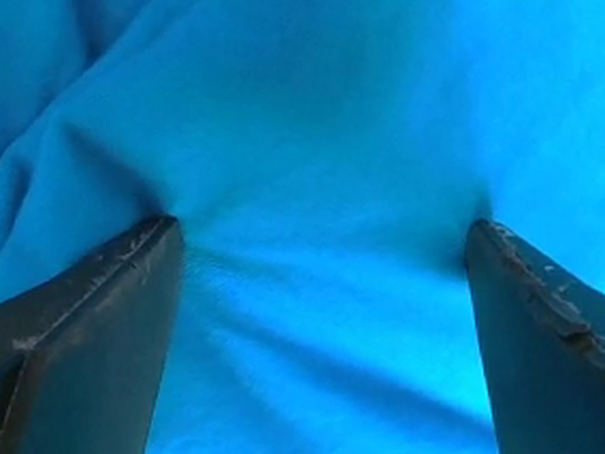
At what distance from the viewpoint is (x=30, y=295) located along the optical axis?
10.6 cm

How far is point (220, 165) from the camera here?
0.135 meters

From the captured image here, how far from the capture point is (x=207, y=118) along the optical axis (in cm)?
13.1

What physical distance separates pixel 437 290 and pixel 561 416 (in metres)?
0.065

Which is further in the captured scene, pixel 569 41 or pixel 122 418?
pixel 569 41

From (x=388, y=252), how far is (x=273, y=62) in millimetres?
44

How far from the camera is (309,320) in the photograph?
0.158m

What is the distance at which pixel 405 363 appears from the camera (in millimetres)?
170

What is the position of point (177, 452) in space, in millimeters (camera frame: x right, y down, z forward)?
(-24, 43, 166)

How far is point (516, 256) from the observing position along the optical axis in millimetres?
126

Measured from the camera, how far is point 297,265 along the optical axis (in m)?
0.150

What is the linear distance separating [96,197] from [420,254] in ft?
0.200

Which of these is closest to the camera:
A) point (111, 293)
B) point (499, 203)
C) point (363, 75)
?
point (111, 293)

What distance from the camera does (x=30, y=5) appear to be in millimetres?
122

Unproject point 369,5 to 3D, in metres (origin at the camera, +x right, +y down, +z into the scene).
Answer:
(0.011, -0.036, 0.131)

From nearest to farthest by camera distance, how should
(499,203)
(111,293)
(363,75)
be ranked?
(111,293) → (363,75) → (499,203)

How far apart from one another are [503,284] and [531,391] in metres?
0.020

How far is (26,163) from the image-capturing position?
0.420 feet

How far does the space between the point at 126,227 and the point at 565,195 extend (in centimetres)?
8.6

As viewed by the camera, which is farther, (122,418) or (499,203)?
(499,203)

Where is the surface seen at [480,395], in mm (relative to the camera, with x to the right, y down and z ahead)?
(38, 36, 182)
